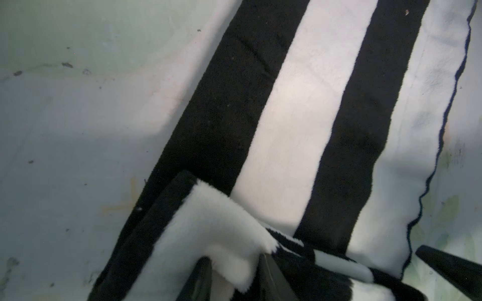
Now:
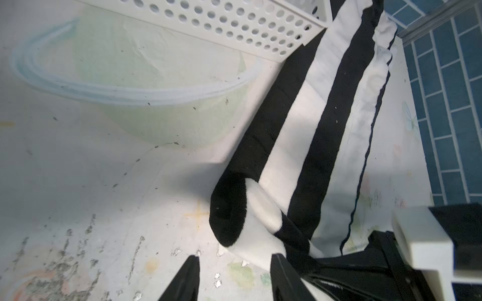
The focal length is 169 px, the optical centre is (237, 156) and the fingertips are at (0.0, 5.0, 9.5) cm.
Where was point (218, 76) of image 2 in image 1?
out of view
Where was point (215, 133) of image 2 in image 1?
[157, 43]
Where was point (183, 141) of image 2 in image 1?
[85, 61]
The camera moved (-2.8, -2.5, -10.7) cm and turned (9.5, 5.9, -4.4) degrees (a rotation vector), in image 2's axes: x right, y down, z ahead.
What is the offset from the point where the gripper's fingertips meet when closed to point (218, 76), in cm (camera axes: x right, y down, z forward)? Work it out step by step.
Match in image 1: out of view, so can't triangulate
Depth ≈ 22.8 cm
Right of the camera ≈ -2.6 cm
Down from the camera ≈ -10.1 cm
Offset = (right, down, depth) - fingertips = (-2.6, -10.1, 22.8) - (0.0, 5.0, 9.5) = (-2.6, -15.1, 13.3) cm
Between the fingers? no
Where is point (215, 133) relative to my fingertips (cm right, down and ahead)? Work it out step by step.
Match in image 1: (157, 43)
Lens distortion: small
Without the rotation = (157, 43) rotated by (-9.5, -5.9, 4.4) degrees = (151, 69)
Shift in x = 151 - 215 = -64 px
Pixels from centre = 151 - 237 = -86 px
Depth = (focal length · move right - pixels from centre · move ahead) / shift = (169 · (-2.8) - (-86) · (-10.7)) / (-64) = (-473.2 - 920.2) / (-64) = -1393.4 / (-64) = 21.8 cm
Right of the camera ≈ -2.8 cm
Down from the camera ≈ -2.7 cm
Offset = (right, down, depth) - fingertips = (-2.8, -2.7, 21.8) - (0.0, 5.0, 9.5) = (-2.8, -7.7, 12.3) cm
Between the fingers? no
